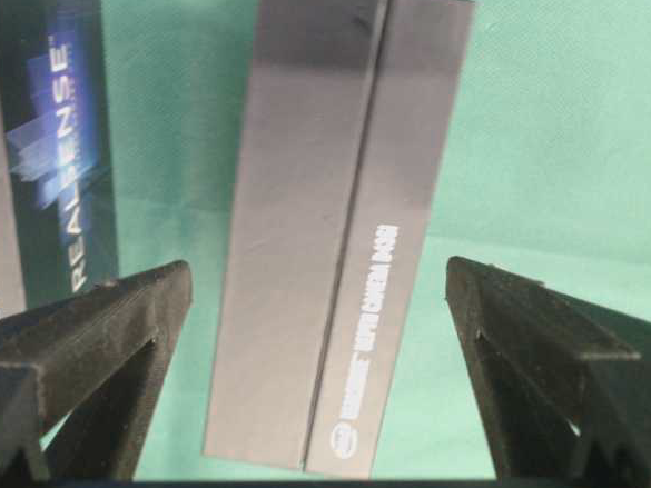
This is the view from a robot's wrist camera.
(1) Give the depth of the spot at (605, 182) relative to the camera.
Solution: It's about 28.1 centimeters away.
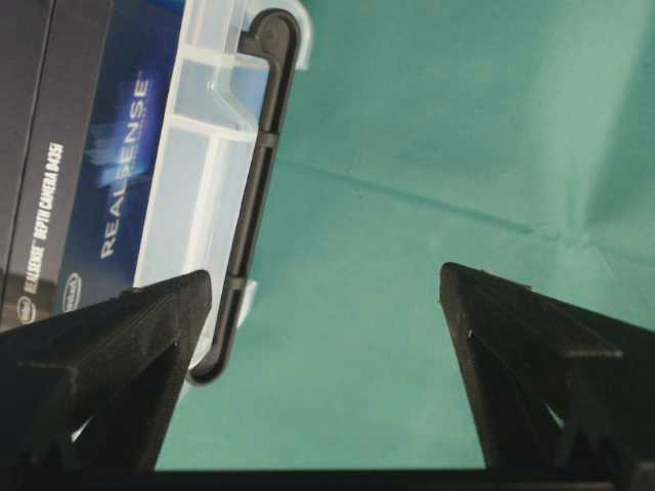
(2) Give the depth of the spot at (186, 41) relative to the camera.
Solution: It's about 19.3 centimeters away.
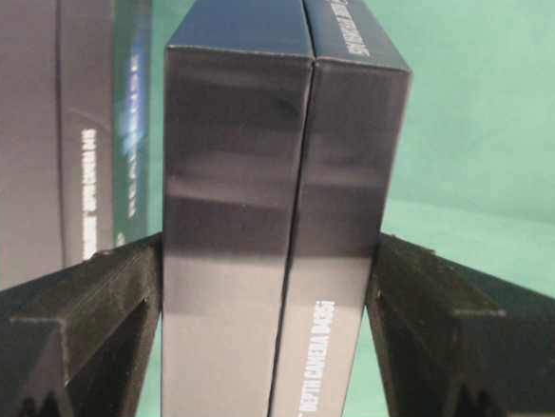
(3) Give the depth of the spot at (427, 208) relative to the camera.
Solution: It's about 37.4 centimeters away.
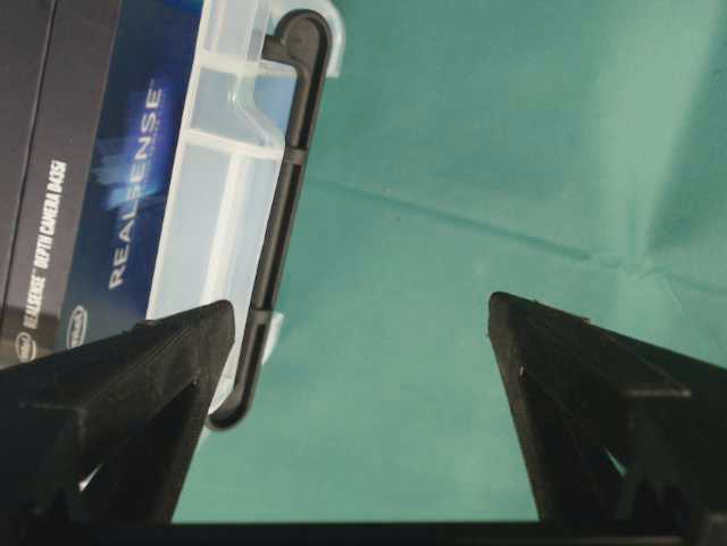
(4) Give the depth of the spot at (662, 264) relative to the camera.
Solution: It's about 35.1 centimeters away.
